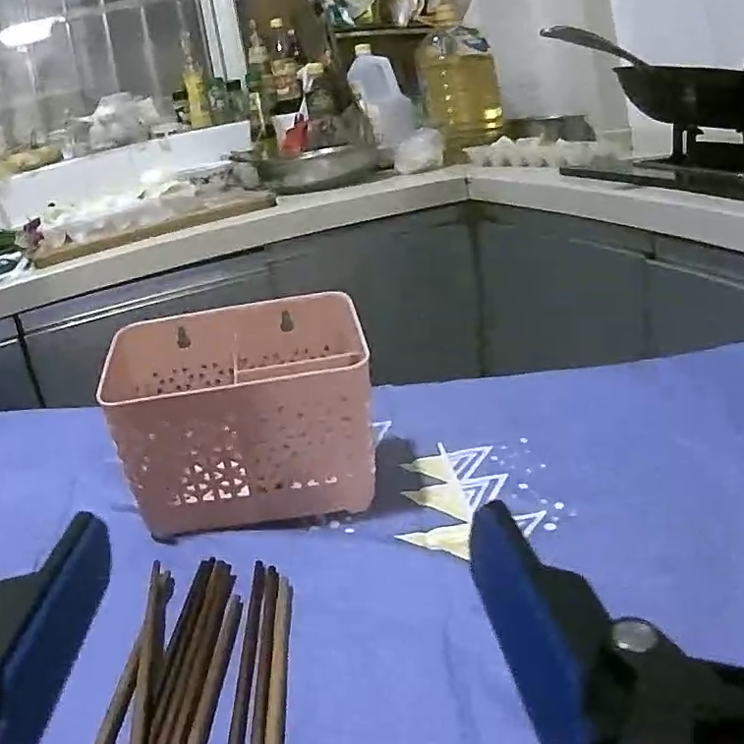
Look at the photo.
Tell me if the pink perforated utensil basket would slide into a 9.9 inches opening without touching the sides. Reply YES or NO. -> YES
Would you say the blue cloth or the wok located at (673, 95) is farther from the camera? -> the wok
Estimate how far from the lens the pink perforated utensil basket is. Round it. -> 14 inches
